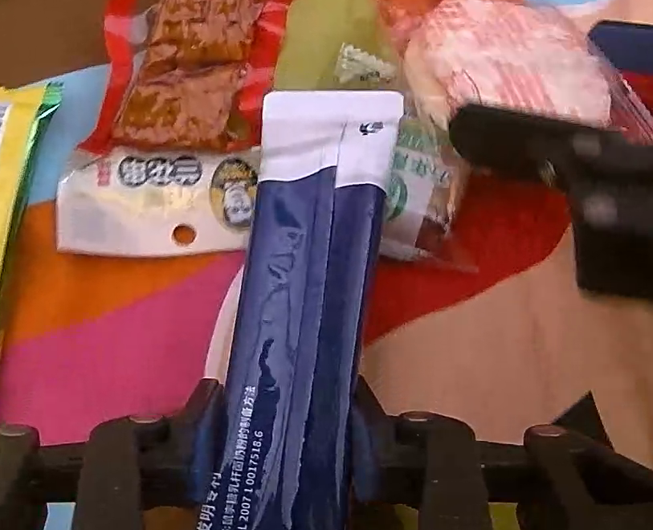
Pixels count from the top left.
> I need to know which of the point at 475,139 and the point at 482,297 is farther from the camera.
point at 482,297
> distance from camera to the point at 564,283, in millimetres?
188
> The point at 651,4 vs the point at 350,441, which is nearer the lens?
point at 350,441
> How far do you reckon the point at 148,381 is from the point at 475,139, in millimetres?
115
